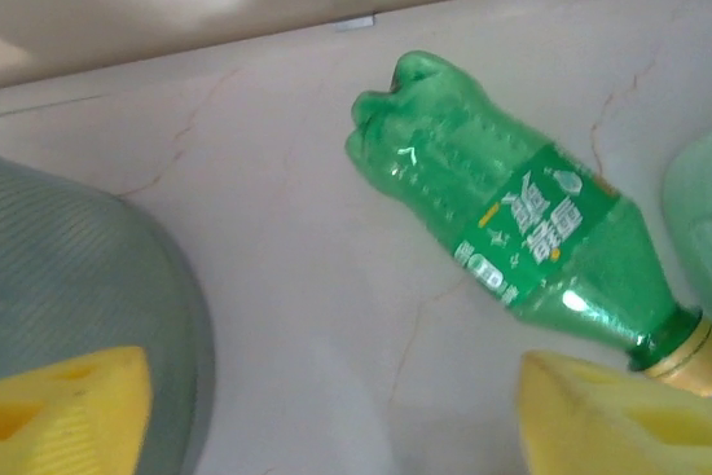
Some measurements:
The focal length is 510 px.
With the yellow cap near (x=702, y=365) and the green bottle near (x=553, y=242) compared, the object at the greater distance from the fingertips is the yellow cap.
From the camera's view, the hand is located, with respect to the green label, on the left.
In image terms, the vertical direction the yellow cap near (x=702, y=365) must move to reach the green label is up.
